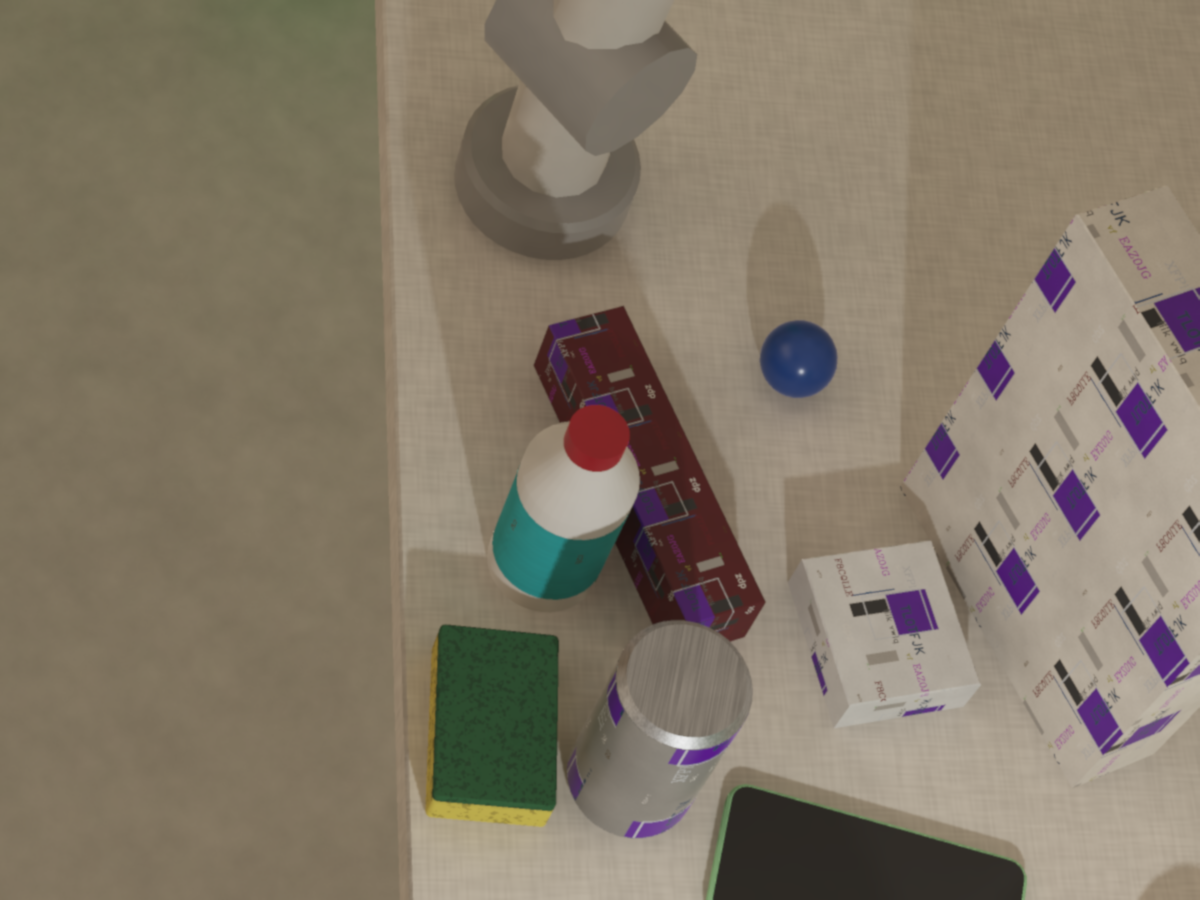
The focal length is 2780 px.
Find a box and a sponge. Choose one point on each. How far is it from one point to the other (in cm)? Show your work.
Box: pixel (883, 633), depth ≈ 144.4 cm
Sponge: pixel (493, 726), depth ≈ 137.3 cm
Offset across the image ≈ 20.4 cm
Depth offset = 144.4 - 137.3 = 7.1 cm
Distance = √(offset across the image² + depth offset²) = √(20.4² + 7.1²) = 21.6 cm
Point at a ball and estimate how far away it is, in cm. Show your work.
Pixel: (798, 359)
Opposite edges: (760, 359), (837, 359)
Span in the image = 837 - 760 = 77 px
Real span ≈ 4.2 cm
Depth = focal length · real span / span in the image = 2780 · 4.2 / 77 = 151.6 cm
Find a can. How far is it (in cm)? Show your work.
Pixel: (659, 728)
Opposite edges: (598, 698), (718, 761)
Span in the image = √((718 - 598)² + (761 - 698)²) = 136 px
Real span ≈ 6.5 cm
Depth = focal length · real span / span in the image = 2780 · 6.5 / 136 = 132.9 cm
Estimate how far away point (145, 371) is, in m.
2.338
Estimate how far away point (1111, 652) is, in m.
1.382
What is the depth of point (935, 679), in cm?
143.8
